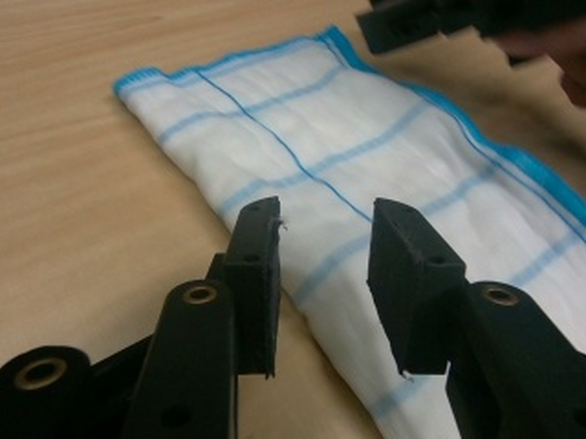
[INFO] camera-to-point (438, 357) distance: 7.8 cm.
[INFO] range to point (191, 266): 14.9 cm.
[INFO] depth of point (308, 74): 23.1 cm.
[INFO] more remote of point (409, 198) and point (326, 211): Point (409, 198).
